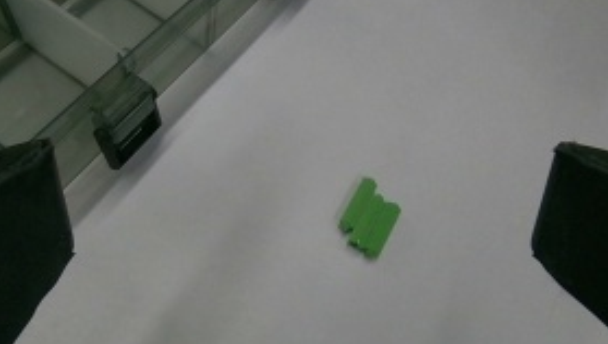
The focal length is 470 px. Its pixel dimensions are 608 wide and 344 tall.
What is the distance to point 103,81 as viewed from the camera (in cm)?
15.0

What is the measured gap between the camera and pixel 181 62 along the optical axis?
19.6cm

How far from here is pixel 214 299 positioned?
167mm

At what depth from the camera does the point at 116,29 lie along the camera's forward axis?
0.209 m

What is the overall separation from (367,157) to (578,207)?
13.0 centimetres

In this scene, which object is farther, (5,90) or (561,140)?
(561,140)

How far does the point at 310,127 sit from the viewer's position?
0.210m

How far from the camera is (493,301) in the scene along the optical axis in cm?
19.3

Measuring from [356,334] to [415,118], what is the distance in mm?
105

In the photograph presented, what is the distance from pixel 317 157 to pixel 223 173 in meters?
0.041

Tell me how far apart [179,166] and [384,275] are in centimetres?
9.2

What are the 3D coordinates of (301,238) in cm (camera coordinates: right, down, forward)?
(-0.1, 2.6, 18.6)

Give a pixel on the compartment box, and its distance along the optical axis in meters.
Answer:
(31,35), 0.186 meters

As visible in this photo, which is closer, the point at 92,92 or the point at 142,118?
the point at 92,92

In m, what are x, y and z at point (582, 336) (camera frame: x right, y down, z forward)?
(0.113, 0.067, 0.195)

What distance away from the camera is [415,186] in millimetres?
209

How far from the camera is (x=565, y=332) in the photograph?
19.4 cm

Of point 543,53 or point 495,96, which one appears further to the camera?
point 543,53
